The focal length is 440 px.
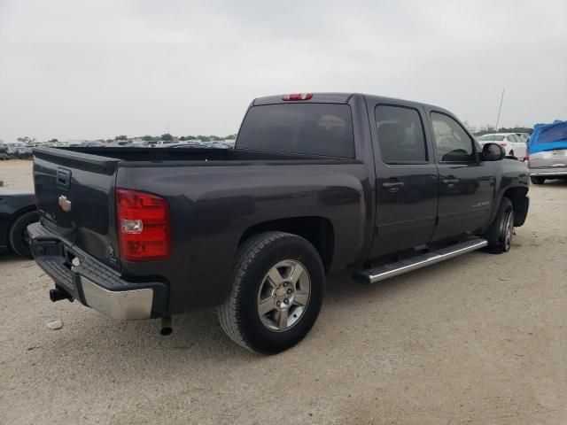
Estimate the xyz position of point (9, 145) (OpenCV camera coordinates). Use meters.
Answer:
(-34.75, -8.48, 56.12)

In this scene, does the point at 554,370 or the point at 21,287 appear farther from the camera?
the point at 21,287

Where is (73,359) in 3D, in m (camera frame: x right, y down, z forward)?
(-1.39, 0.98, 2.94)

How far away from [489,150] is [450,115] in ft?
1.87

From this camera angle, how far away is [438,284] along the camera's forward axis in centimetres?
446

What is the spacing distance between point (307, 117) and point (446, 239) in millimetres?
2003

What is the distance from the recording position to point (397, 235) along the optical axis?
3.79 meters

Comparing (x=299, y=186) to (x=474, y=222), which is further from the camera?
(x=474, y=222)

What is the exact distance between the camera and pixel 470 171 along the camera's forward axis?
457 cm

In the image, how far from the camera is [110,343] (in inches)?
125

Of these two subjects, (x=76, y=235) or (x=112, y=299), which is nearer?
(x=112, y=299)

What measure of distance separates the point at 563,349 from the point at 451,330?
0.74m

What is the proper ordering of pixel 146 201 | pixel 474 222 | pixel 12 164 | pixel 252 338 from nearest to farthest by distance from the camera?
pixel 146 201, pixel 252 338, pixel 474 222, pixel 12 164

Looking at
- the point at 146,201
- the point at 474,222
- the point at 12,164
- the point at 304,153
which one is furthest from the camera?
the point at 12,164

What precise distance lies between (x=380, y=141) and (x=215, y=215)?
1745 mm

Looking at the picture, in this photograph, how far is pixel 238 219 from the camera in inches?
104

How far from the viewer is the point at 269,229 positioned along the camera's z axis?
121 inches

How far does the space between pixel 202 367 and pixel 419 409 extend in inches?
53.2

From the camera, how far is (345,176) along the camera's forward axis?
3.27 metres

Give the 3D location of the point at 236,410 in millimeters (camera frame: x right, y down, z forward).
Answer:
(-255, 1085, 2426)

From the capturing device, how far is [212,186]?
2512mm

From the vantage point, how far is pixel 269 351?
2943 millimetres

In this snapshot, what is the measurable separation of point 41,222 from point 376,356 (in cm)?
274
